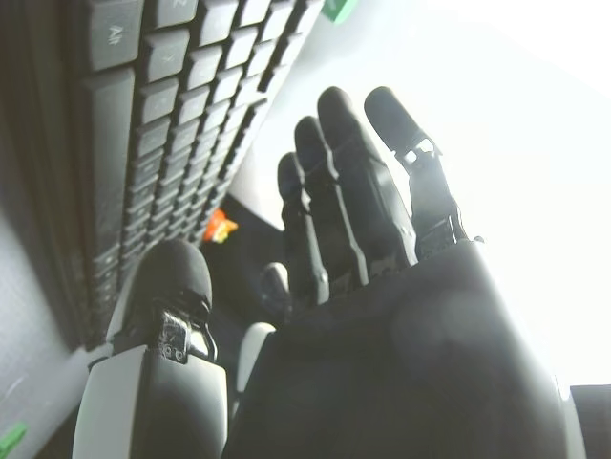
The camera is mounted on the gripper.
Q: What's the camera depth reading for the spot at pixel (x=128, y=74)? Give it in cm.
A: 9.4 cm
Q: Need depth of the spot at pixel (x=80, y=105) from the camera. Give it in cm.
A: 8.9 cm
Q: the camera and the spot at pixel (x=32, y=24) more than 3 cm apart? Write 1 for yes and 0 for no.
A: 1
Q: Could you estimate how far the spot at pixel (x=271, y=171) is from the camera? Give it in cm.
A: 52.1 cm
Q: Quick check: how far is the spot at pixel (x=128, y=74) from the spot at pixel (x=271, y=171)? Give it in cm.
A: 43.4 cm
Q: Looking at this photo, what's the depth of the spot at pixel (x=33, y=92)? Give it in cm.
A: 7.9 cm
